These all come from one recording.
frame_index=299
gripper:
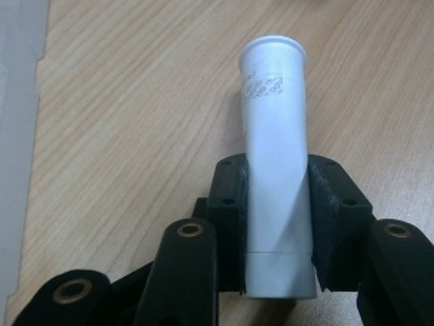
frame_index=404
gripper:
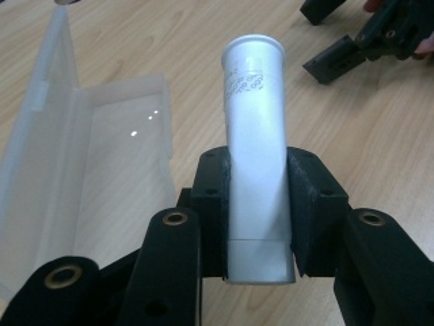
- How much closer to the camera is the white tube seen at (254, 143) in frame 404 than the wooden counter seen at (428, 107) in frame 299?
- 1.4 in
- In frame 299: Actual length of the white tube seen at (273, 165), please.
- 3.2 in
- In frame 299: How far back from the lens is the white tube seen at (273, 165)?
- 3.6 in
